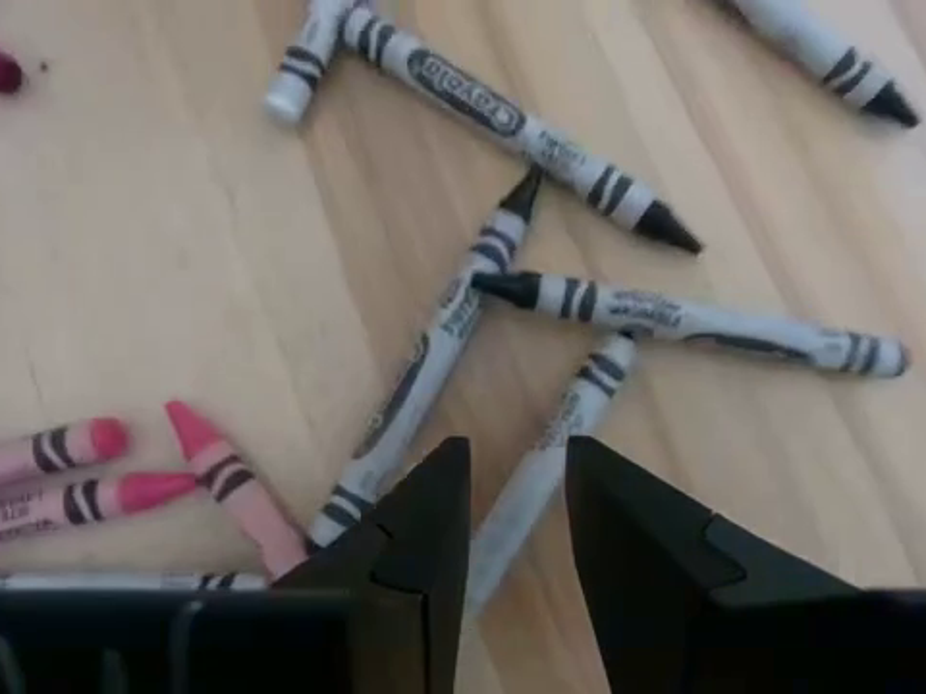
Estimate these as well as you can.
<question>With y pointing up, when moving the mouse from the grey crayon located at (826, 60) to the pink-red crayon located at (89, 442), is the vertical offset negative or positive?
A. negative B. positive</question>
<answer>A. negative</answer>
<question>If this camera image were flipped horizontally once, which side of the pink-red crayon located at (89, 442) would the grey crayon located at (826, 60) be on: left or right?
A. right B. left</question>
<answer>B. left</answer>
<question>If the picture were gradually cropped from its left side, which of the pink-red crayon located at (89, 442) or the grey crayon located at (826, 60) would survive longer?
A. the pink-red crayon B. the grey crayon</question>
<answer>B. the grey crayon</answer>
